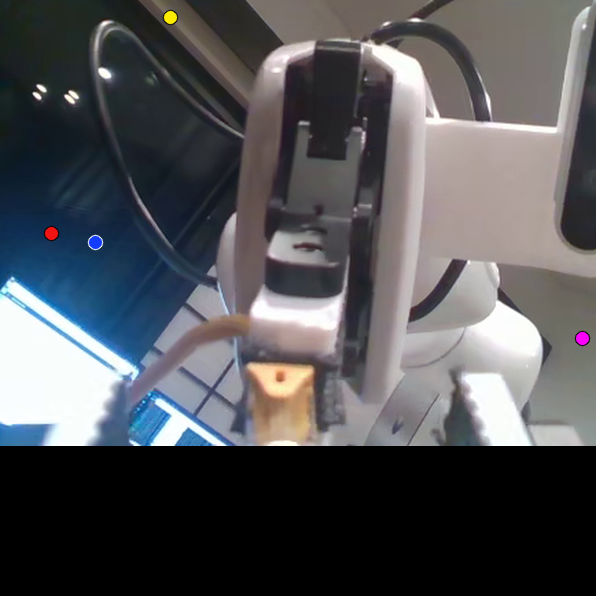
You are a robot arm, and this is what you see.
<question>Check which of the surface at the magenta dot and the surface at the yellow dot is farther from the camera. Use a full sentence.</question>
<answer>Looking at the surface at the magenta dot and the surface at the yellow dot, the one further back is the surface at the magenta dot.</answer>
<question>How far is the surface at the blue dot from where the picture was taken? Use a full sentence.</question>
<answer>From the viewpoint of this photo, the surface at the blue dot is 248 cm away.</answer>
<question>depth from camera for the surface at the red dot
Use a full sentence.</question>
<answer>The range from the camera to the surface at the red dot is 242 cm.</answer>
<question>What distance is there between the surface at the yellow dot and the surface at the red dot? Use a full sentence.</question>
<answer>A string stretched from the surface at the yellow dot to the surface at the red dot would measure 73 cm.</answer>
